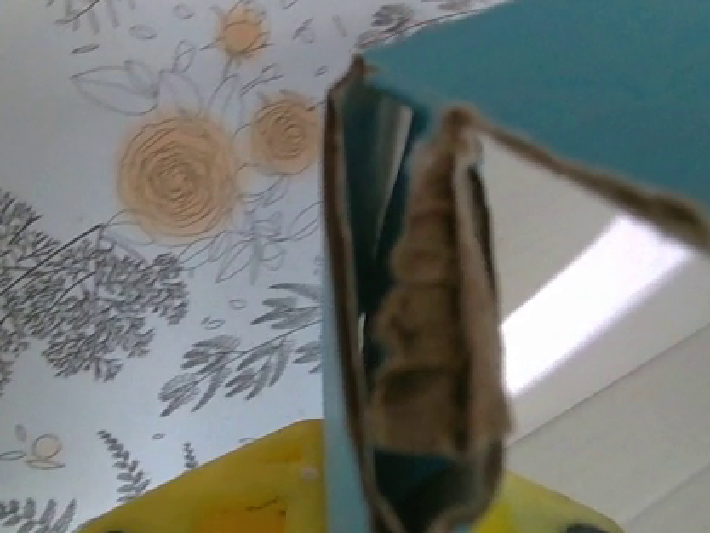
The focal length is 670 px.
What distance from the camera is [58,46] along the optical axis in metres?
0.191

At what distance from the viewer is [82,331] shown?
202mm

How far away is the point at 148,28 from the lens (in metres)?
0.204

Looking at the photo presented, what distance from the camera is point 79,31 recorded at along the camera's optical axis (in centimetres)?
19.4

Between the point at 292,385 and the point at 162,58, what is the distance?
12.1 centimetres

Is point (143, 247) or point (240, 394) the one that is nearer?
point (143, 247)

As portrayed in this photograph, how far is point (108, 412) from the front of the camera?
0.683ft

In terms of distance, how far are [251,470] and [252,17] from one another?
7.19 inches

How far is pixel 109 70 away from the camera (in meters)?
0.199

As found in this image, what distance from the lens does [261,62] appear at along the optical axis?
225 mm

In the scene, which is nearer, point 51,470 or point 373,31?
point 51,470

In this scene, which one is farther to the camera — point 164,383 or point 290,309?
point 290,309

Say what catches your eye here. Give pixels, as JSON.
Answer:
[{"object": "paper box", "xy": [671, 94]}]

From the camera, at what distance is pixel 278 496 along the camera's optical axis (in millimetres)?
73

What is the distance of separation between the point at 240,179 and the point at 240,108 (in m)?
0.024

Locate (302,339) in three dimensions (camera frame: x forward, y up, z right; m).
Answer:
(0.241, -0.026, -0.019)

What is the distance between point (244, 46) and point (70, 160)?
0.070 meters

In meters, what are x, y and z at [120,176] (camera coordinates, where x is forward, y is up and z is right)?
(0.204, 0.028, -0.074)
